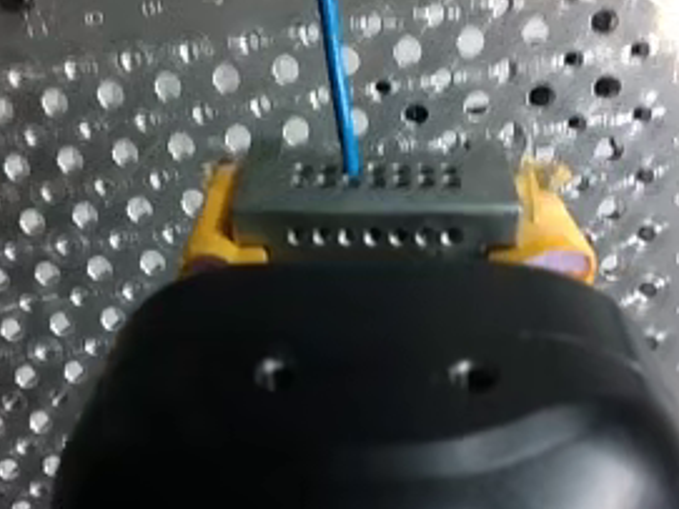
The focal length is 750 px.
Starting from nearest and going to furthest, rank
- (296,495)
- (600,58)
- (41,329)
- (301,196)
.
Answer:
(296,495), (301,196), (600,58), (41,329)

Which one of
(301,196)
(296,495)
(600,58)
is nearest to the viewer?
(296,495)

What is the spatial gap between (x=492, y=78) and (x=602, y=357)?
0.174 meters

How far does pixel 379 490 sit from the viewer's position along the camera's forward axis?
0.224ft

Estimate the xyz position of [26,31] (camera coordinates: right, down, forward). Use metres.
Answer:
(-0.104, -0.074, 0.253)

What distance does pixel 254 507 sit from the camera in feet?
0.226

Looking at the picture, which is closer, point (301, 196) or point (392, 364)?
point (392, 364)

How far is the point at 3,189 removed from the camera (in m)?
0.271

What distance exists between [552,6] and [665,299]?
0.105 meters

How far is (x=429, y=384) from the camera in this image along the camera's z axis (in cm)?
7.7

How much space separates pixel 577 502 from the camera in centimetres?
7.0

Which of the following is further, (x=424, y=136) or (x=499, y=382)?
(x=424, y=136)

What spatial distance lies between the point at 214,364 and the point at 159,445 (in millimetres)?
11

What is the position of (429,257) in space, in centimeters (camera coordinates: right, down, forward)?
(1.5, 0.0, 12.5)

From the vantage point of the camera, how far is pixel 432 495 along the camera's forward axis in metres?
0.068

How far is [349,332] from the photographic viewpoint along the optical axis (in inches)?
3.35

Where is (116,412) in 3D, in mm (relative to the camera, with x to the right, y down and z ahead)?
(-24, 17, 80)

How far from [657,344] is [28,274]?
228 mm

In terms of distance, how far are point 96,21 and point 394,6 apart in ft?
0.321

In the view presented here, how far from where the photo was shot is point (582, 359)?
8.1 centimetres

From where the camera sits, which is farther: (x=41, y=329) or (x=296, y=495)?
(x=41, y=329)

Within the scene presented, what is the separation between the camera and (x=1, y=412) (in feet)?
0.979

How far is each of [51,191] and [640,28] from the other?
20.4 centimetres
